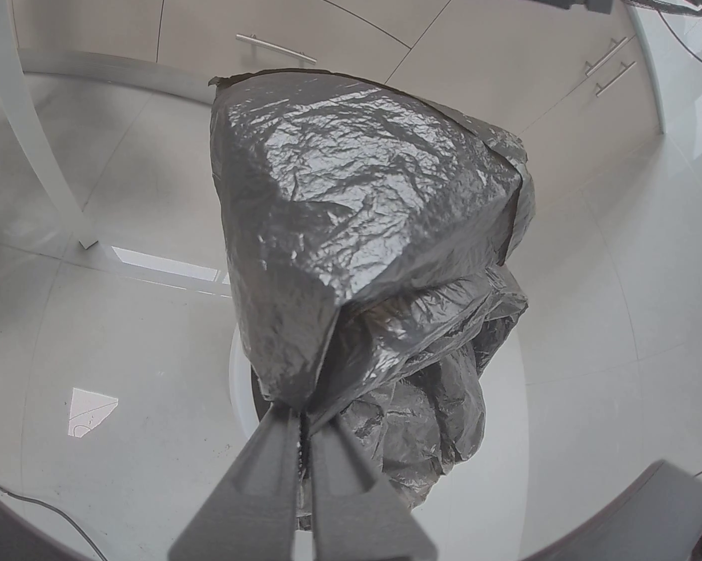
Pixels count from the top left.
Operator: Checking: how far is the spot at pixel column 63, row 209 from my camera right now? No need to be exact.
Robot: 18 centimetres
Operator: Checking: how far is the spot at pixel column 495, row 389 from my camera right now? No need to be exact.
Robot: 69 centimetres
Operator: Checking: how far is the spot at pixel column 328, row 27 from my camera right now? No need to be exact.
Robot: 33 centimetres
Operator: Checking: how far is the spot at pixel column 209, row 245 from my camera right now? No need to be exact.
Robot: 39 centimetres
Operator: Checking: how far is the spot at pixel column 99, row 302 from my camera right now? No need to be exact.
Robot: 26 centimetres
Operator: Checking: how far is the spot at pixel column 482, row 465 from my camera right now? No need to be exact.
Robot: 57 centimetres
Operator: need distance the spot at pixel column 482, row 465 to the spot at pixel column 209, row 245
No need to be exact.
Robot: 82 centimetres
